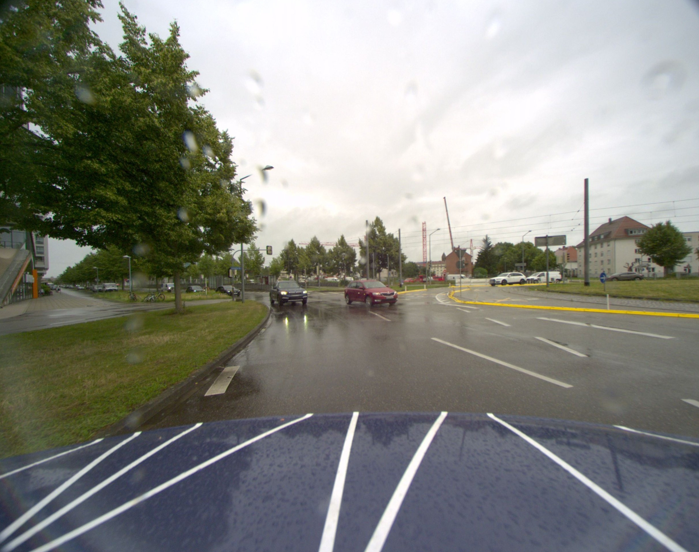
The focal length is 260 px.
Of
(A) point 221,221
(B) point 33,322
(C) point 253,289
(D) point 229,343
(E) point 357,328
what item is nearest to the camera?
(D) point 229,343

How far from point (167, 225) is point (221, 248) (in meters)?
7.34

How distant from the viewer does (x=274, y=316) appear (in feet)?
43.3

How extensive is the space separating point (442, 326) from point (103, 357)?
9.01 m

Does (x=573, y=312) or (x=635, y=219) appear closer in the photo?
(x=573, y=312)

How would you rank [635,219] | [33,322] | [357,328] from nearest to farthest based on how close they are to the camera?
[357,328], [33,322], [635,219]

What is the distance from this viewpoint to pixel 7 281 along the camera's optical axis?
83.5ft

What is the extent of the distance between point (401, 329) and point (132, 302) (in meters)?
28.2

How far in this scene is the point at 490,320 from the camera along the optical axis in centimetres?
856

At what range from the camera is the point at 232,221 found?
13.9 meters

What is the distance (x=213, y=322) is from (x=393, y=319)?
743 centimetres

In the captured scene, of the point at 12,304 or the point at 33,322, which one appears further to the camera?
the point at 12,304

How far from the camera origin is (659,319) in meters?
7.23

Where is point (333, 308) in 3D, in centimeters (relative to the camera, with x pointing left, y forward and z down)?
(89, 1494, 187)

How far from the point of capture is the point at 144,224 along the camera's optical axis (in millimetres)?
7223

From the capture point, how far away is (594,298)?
1219 centimetres

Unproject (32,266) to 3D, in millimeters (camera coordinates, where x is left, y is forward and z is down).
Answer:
(39915, 34032, -1141)

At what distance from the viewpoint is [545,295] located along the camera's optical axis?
578 inches

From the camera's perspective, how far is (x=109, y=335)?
9684 mm

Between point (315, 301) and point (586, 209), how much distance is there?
74.0 ft

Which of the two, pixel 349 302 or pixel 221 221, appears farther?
pixel 349 302

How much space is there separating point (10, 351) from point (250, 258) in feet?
130

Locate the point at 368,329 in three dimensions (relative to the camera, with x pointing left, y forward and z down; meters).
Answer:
(-0.60, 8.05, 1.67)
